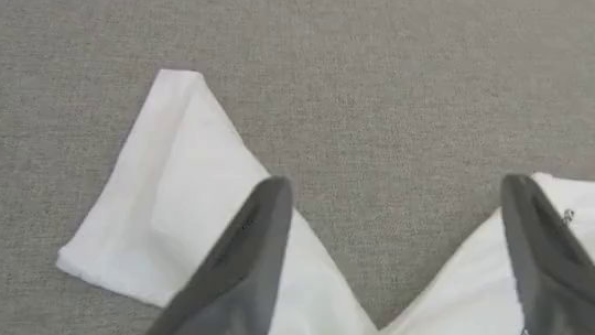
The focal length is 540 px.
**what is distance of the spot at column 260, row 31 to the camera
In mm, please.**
Close to 284 mm.

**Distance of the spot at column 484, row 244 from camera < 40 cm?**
yep

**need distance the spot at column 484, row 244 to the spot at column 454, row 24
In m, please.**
Approximately 0.151 m.

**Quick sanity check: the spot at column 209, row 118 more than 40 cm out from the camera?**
nope

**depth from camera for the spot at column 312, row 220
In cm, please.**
That's 22.7 cm.

